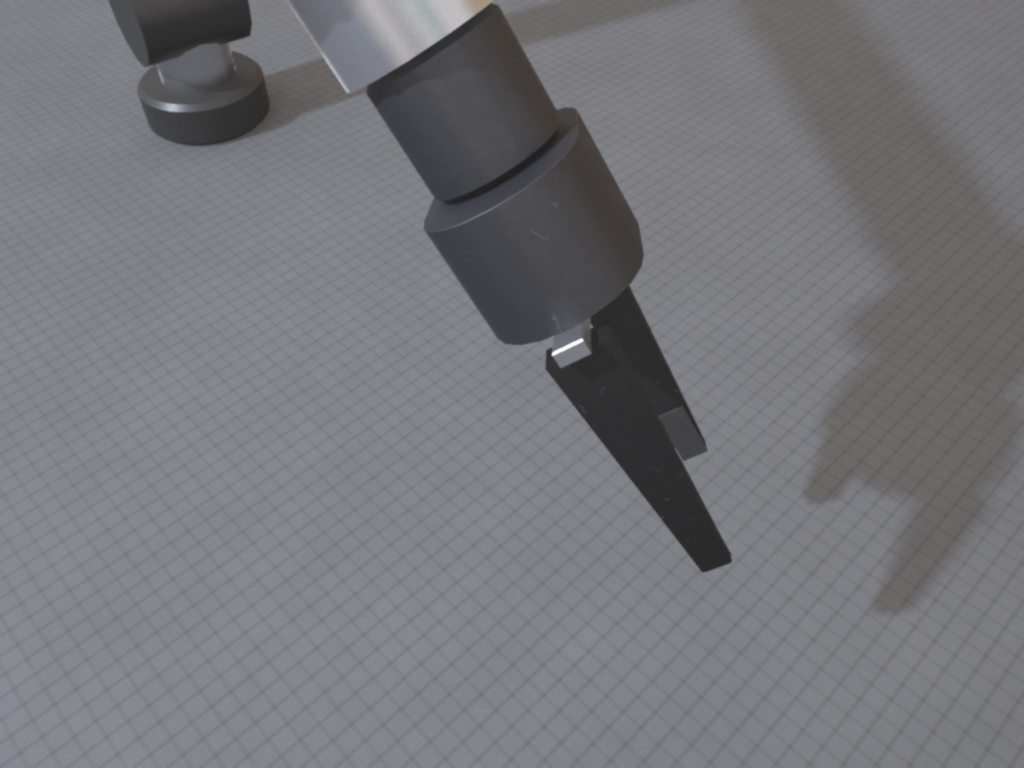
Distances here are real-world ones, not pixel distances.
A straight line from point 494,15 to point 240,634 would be 0.292 m long.
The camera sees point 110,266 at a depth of 0.576 m.
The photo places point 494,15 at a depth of 0.247 m.
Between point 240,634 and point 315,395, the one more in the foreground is point 240,634.
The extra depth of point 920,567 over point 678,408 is 0.058 m.
